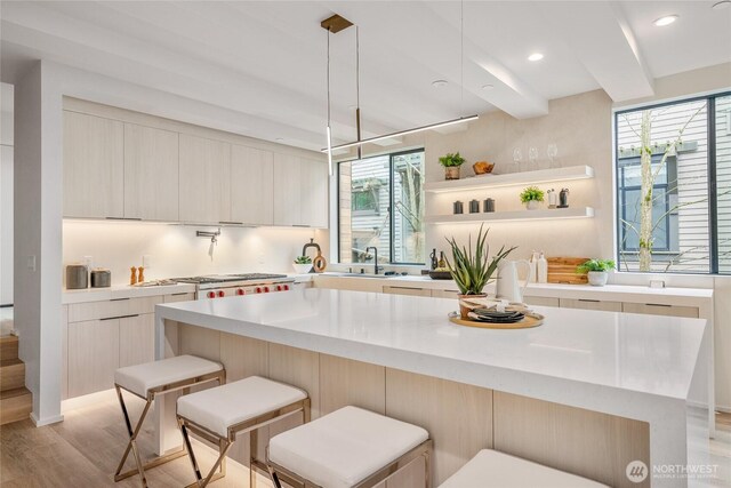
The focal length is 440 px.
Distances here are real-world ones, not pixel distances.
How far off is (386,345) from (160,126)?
377 centimetres

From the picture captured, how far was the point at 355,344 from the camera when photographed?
151 cm

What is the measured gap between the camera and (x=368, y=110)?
14.4 feet

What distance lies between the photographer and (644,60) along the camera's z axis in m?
3.28

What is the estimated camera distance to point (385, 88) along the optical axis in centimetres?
379

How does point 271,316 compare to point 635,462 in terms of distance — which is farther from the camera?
point 271,316

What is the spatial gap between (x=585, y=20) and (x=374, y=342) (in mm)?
2234

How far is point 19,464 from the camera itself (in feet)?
8.32

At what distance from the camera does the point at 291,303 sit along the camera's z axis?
2.50 meters

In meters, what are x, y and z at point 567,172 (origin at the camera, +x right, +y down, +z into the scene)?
(1.78, -0.63, 3.84)

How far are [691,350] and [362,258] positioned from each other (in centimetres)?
472

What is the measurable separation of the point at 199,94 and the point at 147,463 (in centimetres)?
285

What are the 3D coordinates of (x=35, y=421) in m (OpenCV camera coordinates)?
(-2.35, 1.26, 3.11)

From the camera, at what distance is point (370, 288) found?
15.6 feet

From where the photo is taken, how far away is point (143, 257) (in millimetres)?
4426

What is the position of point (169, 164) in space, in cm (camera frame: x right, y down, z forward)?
(-193, -79, 429)

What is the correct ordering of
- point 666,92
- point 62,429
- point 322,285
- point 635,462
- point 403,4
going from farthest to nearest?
point 322,285 > point 666,92 > point 62,429 > point 403,4 > point 635,462

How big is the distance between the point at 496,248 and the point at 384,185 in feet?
5.93

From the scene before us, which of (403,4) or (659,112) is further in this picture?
(659,112)

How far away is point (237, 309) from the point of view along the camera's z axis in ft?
7.45

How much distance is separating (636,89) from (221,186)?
4.00 m

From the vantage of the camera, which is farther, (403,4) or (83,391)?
(83,391)

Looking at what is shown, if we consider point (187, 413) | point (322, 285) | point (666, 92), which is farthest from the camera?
point (322, 285)
